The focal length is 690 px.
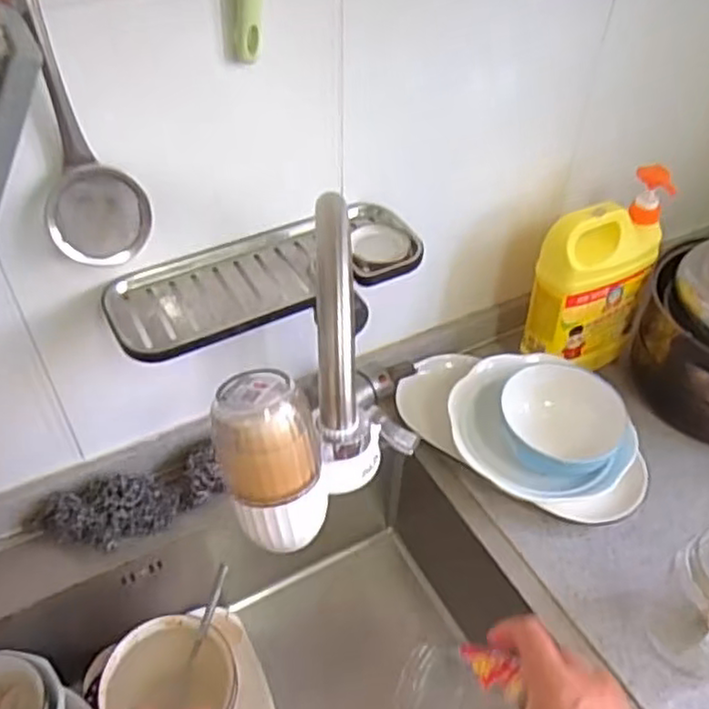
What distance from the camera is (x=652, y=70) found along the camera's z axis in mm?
753

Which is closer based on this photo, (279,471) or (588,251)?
(279,471)

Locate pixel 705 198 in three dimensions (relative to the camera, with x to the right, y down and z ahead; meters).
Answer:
(0.489, -0.218, 0.966)

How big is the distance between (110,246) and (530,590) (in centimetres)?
49.0

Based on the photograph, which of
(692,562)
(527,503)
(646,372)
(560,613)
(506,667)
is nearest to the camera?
(506,667)

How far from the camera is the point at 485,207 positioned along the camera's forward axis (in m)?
0.801

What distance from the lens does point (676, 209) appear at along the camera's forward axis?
0.949 meters

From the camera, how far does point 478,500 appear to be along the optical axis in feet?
2.387

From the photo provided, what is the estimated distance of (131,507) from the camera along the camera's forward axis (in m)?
0.673

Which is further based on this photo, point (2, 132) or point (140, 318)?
point (140, 318)

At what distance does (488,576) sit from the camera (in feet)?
2.287

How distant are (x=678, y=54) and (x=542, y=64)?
0.163 metres

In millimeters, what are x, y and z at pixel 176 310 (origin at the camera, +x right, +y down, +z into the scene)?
(-149, -37, 579)

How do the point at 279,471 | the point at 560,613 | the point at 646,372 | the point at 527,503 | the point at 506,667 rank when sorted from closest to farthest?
the point at 279,471, the point at 506,667, the point at 560,613, the point at 527,503, the point at 646,372

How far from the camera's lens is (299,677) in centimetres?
83.4

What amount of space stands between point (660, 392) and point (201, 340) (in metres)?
0.550

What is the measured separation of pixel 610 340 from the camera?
826 mm

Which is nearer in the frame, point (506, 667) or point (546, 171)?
point (506, 667)

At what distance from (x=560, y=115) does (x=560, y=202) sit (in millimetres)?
101

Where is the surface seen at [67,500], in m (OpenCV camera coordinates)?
(-0.278, 0.142, 0.672)

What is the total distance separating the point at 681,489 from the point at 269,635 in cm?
50.6

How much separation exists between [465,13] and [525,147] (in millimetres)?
156

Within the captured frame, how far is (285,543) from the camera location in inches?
16.14
